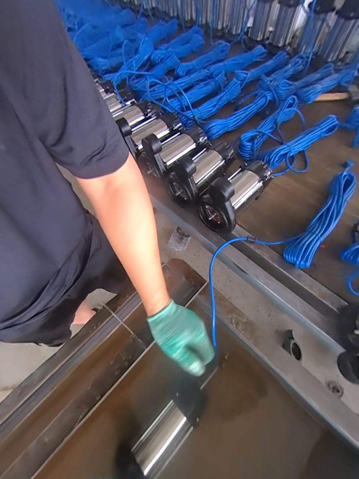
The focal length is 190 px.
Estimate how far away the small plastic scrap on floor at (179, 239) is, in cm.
145.1
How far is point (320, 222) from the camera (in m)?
0.51
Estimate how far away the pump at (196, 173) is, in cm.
56.9
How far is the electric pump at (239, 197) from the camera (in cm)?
52.7
